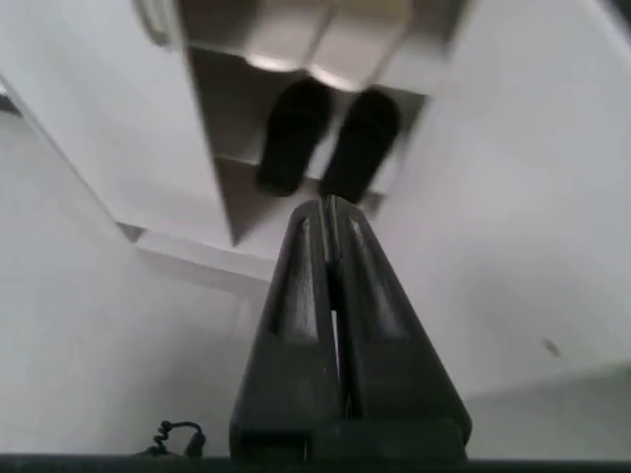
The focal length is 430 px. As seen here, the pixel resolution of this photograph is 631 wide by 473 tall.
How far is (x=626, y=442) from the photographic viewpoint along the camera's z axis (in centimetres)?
80.8

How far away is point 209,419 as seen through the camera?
785mm

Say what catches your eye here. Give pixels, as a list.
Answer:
- black slippers (297,133)
- open door (523,225)

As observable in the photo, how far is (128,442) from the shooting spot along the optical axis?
2.523 feet

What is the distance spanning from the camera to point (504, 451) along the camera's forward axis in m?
0.796

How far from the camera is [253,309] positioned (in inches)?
33.68

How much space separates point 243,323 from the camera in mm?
848

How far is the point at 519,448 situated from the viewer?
79.7 centimetres
